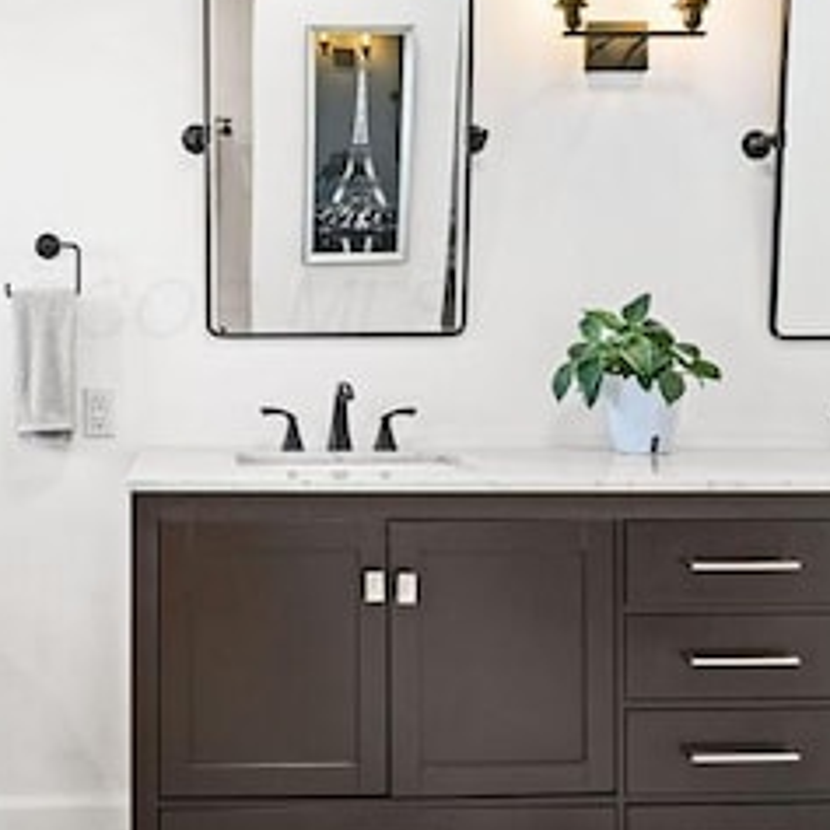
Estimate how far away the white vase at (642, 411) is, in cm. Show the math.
Endpoints: (634, 378), (635, 455)
Physical size ≈ 15.7 cm
Size in the image = √((635 − 634)² + (455 − 378)²) = 77 px
Focal length ≈ 1440 px
Depth = focal length × physical size ÷ size in the image = 1440 × 15.7 ÷ 77 = 293.6 cm
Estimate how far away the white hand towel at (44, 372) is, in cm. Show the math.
Endpoints: (43, 287), (45, 437)
Physical size ≈ 31.7 cm
Size in the image = √((45 − 43)² + (437 − 287)²) = 150 px
Depth = focal length × physical size ÷ size in the image = 1440 × 31.7 ÷ 150 = 304.3 cm
